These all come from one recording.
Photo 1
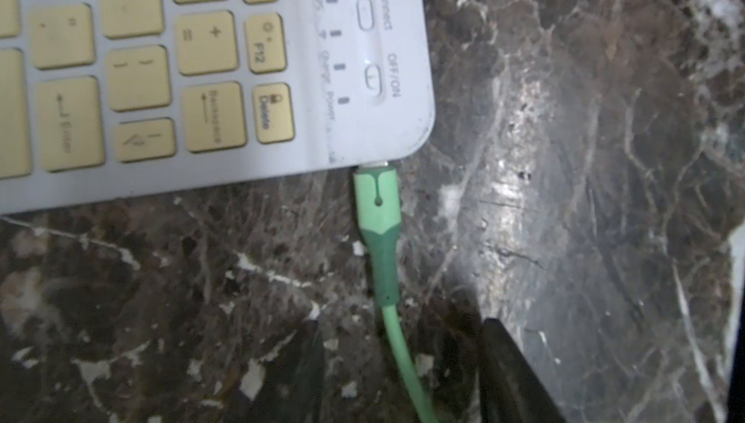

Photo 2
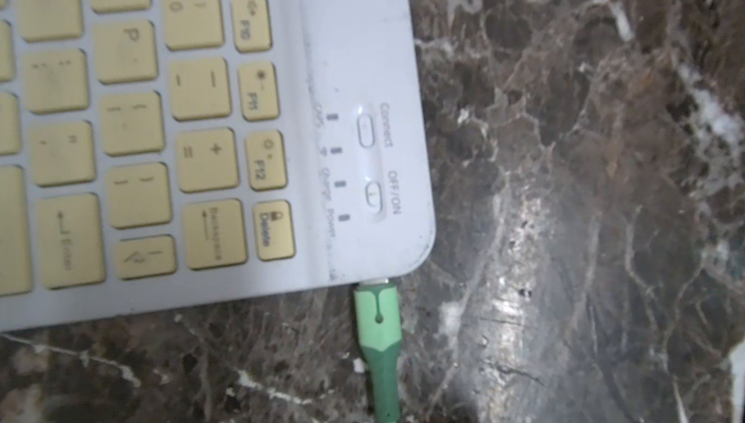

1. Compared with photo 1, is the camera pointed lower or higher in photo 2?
higher
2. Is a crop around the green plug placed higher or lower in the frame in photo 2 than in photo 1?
lower
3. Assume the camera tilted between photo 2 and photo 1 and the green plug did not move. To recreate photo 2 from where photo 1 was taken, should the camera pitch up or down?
up
